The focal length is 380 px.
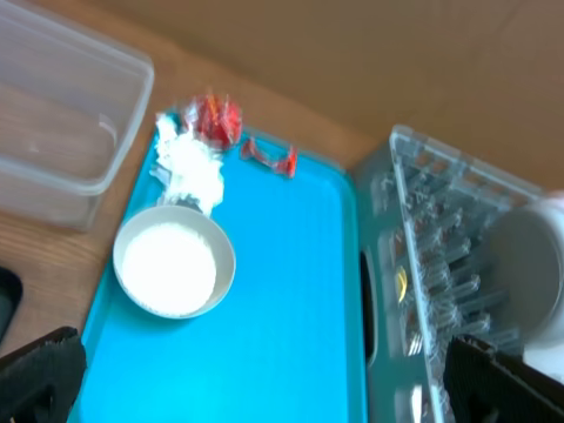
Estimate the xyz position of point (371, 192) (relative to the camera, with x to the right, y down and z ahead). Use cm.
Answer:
(13.1, -2.8, 56.4)

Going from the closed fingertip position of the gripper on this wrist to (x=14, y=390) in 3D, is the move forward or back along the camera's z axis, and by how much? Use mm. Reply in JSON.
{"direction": "back", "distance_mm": 27}

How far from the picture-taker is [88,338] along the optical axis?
33.1cm

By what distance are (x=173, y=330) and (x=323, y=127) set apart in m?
0.43

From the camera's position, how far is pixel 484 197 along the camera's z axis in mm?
667

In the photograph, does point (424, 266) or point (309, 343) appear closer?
point (309, 343)

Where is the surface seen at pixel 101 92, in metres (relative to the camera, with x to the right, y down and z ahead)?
(-0.210, -0.139, 0.434)

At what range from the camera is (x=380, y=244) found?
0.51 metres

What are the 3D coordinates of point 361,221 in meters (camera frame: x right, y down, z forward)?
(0.115, 0.015, 0.561)

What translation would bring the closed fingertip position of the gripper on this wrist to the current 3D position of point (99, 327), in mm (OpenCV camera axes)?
(-165, 73, 250)

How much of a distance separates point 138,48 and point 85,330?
0.42 m

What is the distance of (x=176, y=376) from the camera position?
1.180 feet

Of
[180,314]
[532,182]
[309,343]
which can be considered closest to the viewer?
[180,314]

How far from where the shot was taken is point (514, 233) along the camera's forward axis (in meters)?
0.51

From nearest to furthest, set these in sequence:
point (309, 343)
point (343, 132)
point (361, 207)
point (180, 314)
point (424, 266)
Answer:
point (180, 314), point (309, 343), point (424, 266), point (361, 207), point (343, 132)

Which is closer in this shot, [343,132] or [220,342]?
[220,342]

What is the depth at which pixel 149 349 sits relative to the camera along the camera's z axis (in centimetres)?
36.0

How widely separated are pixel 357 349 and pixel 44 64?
48.6cm

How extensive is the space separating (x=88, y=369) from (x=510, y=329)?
48.5 centimetres

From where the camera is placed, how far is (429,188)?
64.5 centimetres

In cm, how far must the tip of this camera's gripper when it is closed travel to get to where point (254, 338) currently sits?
33.7

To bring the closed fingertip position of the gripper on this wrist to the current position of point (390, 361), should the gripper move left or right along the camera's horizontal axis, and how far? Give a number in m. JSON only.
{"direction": "right", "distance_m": 0.125}

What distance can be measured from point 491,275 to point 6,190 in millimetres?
583

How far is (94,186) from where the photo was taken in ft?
1.03

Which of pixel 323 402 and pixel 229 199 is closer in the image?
pixel 323 402

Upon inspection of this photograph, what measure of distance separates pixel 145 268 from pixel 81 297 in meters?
0.06

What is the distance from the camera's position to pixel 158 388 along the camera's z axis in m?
0.35
